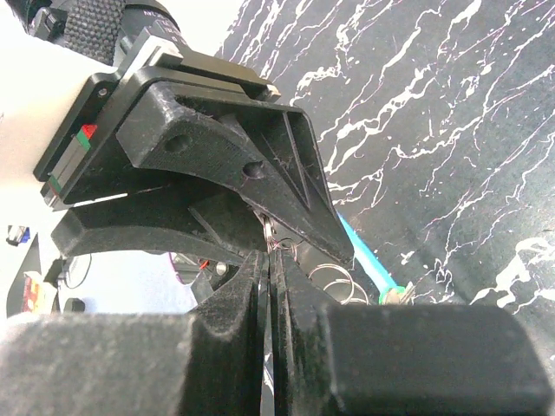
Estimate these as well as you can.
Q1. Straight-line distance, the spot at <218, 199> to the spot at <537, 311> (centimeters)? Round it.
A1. 25

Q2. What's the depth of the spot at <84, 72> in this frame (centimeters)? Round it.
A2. 10

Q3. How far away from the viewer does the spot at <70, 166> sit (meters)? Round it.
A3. 0.11

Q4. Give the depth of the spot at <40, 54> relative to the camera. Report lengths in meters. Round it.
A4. 0.09

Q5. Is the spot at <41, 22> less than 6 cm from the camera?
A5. No

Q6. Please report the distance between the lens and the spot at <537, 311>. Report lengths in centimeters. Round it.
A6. 25

